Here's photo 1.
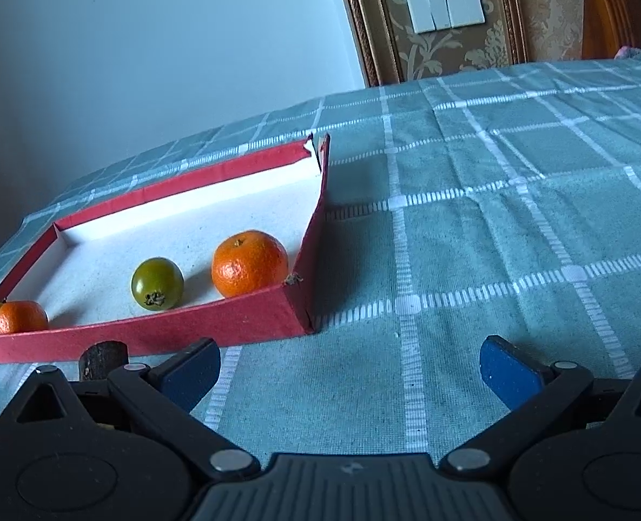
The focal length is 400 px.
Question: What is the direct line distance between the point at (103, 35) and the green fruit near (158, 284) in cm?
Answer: 79.2

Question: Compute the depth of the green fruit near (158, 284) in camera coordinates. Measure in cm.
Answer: 23.6

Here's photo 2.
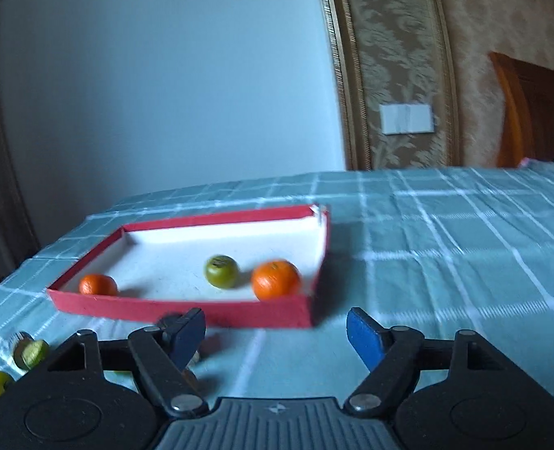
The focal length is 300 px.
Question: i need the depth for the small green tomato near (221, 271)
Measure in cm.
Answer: 29.5

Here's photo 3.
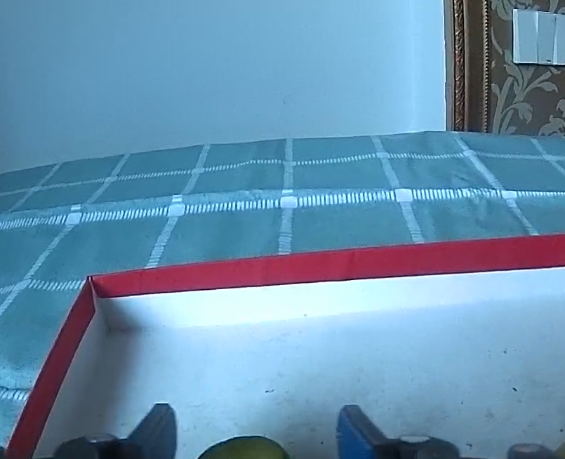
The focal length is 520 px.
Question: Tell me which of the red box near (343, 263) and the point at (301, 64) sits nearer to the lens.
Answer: red box near (343, 263)

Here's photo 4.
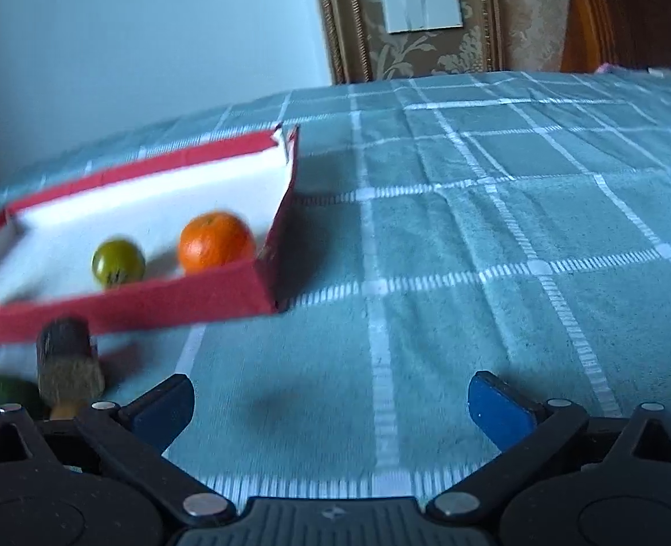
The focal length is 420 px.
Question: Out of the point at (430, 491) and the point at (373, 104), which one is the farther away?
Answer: point at (373, 104)

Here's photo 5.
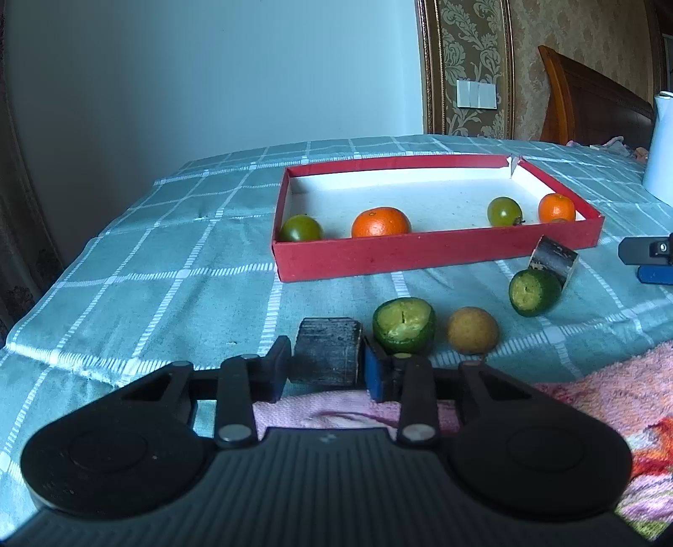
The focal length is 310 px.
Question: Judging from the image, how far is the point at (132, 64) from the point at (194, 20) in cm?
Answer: 20.3

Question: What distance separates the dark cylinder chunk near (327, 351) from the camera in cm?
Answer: 13.9

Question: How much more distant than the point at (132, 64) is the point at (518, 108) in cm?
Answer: 35.5

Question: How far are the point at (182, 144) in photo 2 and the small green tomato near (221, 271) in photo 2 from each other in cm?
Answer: 72.7

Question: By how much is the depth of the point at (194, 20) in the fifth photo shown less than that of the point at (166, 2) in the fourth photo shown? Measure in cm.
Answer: 11.2

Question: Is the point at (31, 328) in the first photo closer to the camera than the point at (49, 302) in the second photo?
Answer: Yes.

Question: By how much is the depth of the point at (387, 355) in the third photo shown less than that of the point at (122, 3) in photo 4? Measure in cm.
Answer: 42.8

